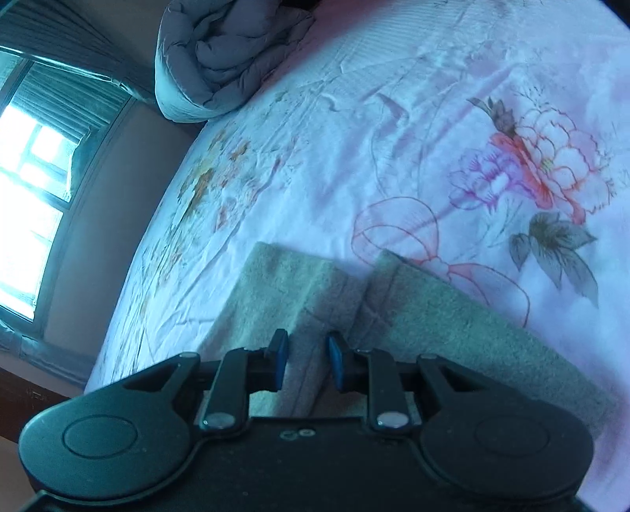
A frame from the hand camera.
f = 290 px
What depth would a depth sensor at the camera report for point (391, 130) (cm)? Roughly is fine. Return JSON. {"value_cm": 21}
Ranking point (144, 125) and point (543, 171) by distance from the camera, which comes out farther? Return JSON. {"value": "point (144, 125)"}
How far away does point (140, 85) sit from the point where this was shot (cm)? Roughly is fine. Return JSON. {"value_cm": 113}
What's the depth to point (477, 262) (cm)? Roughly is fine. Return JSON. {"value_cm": 12}
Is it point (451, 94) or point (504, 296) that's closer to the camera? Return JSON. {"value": "point (504, 296)"}
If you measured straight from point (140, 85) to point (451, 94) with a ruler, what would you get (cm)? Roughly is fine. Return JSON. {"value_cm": 161}
